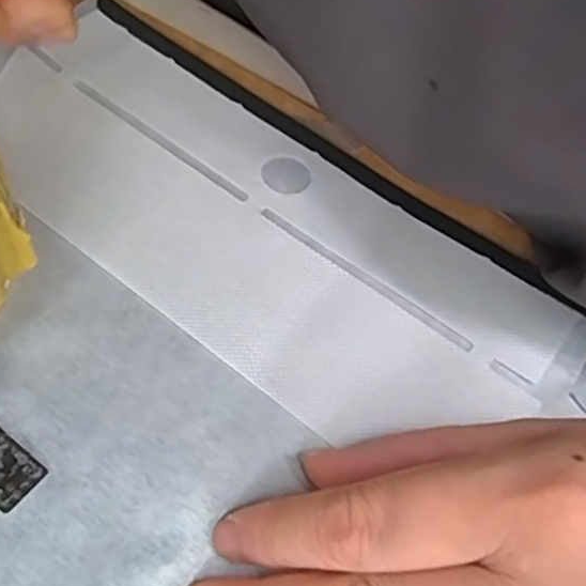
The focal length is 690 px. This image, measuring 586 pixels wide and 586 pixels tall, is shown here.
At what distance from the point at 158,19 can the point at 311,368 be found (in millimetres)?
171

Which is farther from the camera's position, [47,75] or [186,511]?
[47,75]

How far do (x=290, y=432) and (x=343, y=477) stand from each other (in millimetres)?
25

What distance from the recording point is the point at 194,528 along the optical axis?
188mm

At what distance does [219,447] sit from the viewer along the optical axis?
7.86 inches

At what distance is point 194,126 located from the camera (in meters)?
0.26

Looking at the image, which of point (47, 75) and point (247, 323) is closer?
point (247, 323)

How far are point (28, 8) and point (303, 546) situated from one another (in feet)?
0.57

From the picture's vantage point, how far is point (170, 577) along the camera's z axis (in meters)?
0.18

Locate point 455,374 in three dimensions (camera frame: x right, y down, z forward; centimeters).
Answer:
(5.0, 2.6, 22.1)

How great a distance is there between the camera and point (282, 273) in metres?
0.23

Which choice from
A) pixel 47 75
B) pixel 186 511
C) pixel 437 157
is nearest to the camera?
pixel 186 511

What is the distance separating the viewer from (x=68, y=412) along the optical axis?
0.649 ft

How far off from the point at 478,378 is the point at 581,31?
10.1 centimetres

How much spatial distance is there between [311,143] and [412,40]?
0.07 metres

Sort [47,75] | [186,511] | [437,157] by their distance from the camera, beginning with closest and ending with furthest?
1. [186,511]
2. [437,157]
3. [47,75]

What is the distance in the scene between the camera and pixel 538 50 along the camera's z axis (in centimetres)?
18.8

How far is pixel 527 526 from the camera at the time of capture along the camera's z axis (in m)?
0.14

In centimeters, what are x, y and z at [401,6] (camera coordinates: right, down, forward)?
(3.0, -8.2, 20.7)

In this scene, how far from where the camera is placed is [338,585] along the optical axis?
15.8 cm

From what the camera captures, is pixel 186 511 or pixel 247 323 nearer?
pixel 186 511

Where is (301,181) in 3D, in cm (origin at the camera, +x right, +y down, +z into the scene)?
(0.2, -4.0, 25.4)

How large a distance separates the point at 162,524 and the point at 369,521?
6.4 cm
